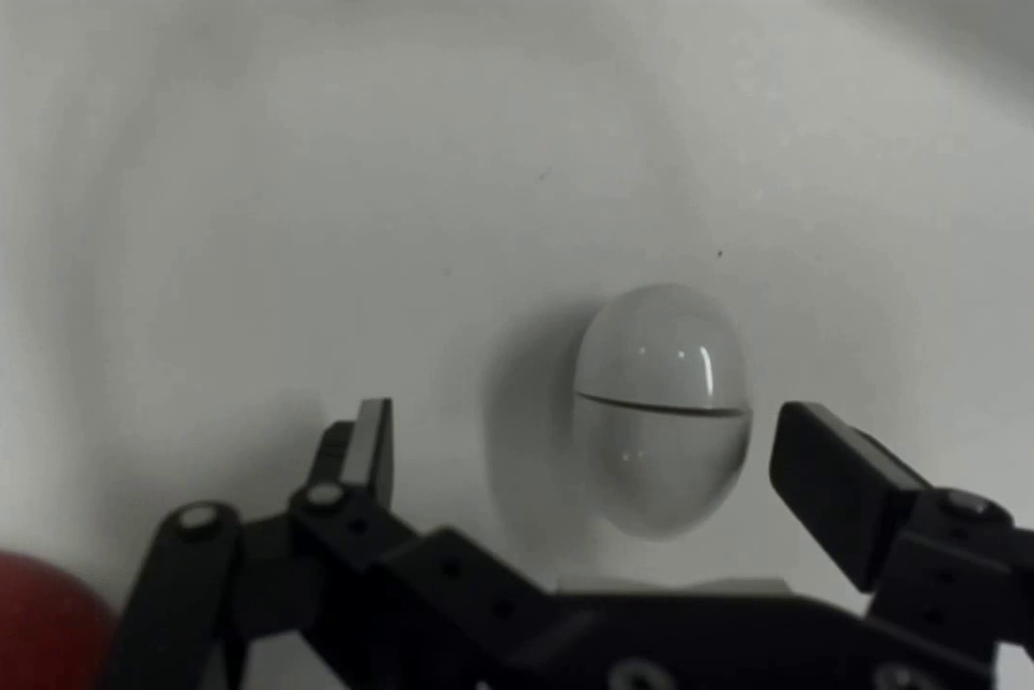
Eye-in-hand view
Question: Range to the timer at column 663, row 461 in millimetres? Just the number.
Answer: 156

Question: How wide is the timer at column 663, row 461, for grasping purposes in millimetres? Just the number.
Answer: 40

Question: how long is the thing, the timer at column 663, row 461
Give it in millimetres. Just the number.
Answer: 58

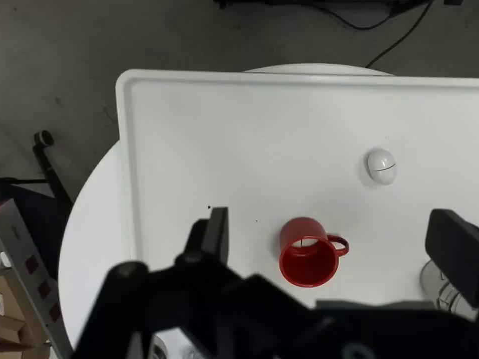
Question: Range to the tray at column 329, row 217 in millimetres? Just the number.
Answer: 629

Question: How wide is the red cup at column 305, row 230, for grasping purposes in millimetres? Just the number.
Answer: 111

